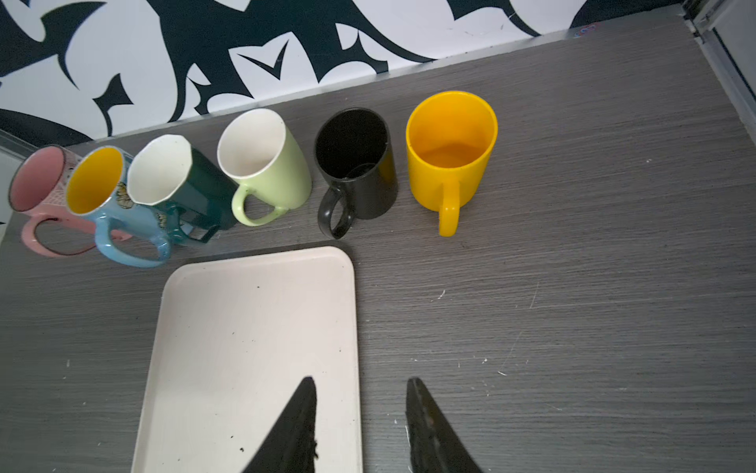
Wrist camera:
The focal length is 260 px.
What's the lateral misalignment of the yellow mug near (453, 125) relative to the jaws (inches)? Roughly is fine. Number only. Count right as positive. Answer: +4
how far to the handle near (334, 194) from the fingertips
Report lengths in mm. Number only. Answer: 203
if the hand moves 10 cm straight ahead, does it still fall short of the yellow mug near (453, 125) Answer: yes
